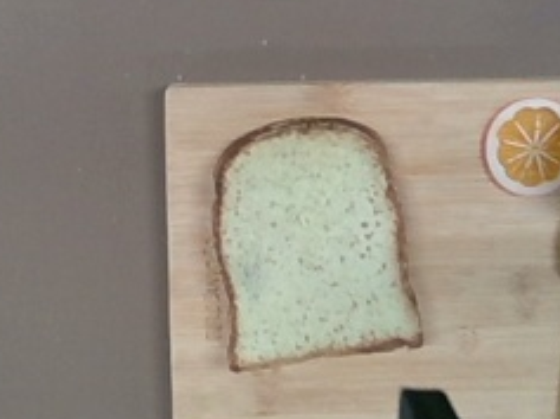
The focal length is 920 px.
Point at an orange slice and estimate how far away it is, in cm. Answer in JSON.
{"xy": [535, 143], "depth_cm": 52.9}
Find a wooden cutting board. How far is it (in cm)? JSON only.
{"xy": [483, 245], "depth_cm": 54.2}
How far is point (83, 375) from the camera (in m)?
0.574
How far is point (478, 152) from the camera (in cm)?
53.5
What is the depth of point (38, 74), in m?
0.551
